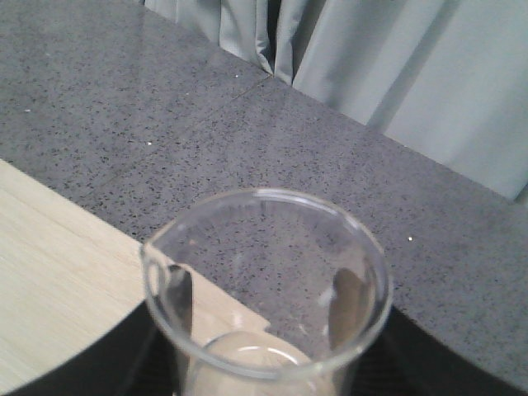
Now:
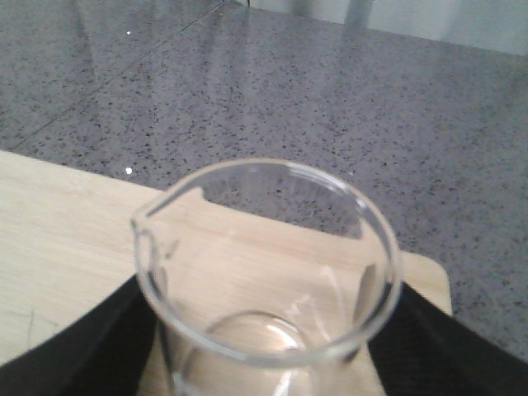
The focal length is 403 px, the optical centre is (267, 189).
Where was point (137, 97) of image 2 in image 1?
[185, 167]
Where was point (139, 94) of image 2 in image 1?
[187, 164]
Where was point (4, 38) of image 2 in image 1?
[84, 74]
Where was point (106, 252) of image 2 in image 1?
hidden
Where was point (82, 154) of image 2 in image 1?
[136, 216]
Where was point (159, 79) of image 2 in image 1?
[205, 151]
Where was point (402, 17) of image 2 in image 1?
[416, 134]
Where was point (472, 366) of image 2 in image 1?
on the gripper
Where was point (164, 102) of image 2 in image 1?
[206, 177]
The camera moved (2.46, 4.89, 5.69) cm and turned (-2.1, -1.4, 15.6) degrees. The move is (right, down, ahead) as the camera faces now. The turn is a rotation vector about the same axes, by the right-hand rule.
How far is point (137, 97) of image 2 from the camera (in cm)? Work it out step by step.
Same point in image 1: (185, 167)
Lens distortion: small
Without the rotation = (185, 167) rotated by (2.1, 1.4, -15.6) degrees = (190, 174)
Parallax in y = 174 - 97 = 77 px
Pixels from centre = 174 - 189 = -15 px
Depth = (focal length * move down - pixels from centre * move ahead) / parallax = (403 * 4.89 - (-15) * 5.69) / 77 = (1970.67 - (-85.35)) / 77 = 2056.02 / 77 = 26.7 cm
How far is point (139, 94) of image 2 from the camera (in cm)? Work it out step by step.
Same point in image 1: (187, 164)
Lens distortion: small
Without the rotation = (187, 164) rotated by (2.1, 1.4, -15.6) degrees = (191, 171)
Parallax in y = 171 - 94 = 77 px
Pixels from centre = 171 - 189 = -18 px
Depth = (focal length * move down - pixels from centre * move ahead) / parallax = (403 * 4.89 - (-18) * 5.69) / 77 = (1970.67 - (-102.42)) / 77 = 2073.09 / 77 = 26.9 cm
